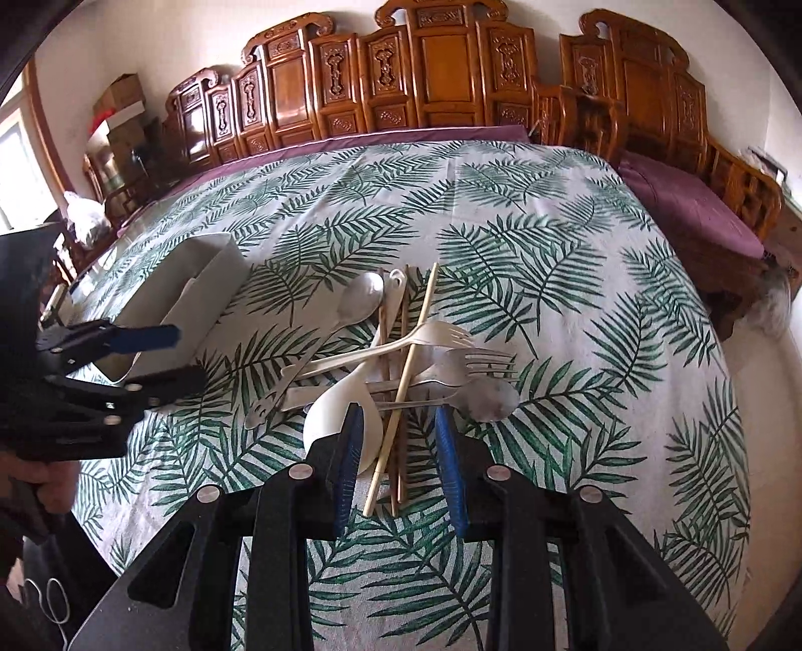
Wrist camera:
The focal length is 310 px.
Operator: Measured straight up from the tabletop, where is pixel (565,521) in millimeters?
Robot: ~107 mm
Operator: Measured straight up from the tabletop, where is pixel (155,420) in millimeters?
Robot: ~0 mm
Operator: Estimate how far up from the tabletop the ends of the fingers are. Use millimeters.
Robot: ~62 mm
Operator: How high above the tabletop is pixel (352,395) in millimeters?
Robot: ~22 mm
